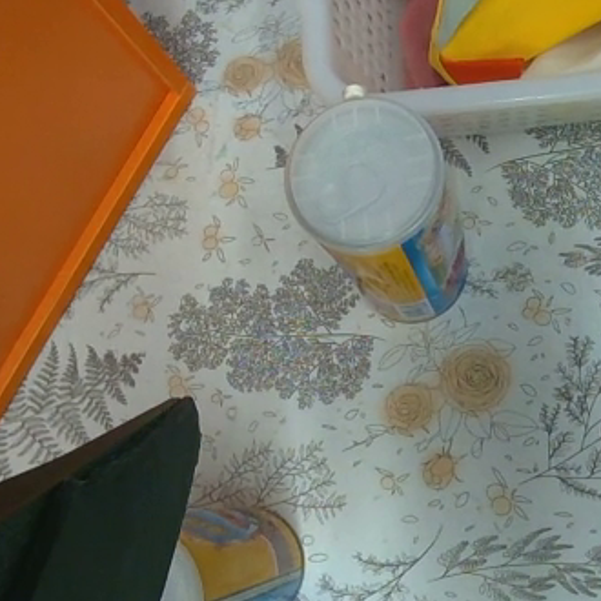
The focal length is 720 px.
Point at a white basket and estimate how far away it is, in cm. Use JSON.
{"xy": [348, 4], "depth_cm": 38.3}
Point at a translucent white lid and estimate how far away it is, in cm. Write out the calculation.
Location: (365, 172)
Endpoints: (286, 173), (443, 173)
Size in pixels = 443 - 286 = 157 px
True size ≈ 6.4 cm
Distance = focal length * true size / size in pixels = 720 * 6.4 / 157 = 29.4 cm
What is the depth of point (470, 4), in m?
0.34
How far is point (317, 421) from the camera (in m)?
0.41
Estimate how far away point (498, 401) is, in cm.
39.9
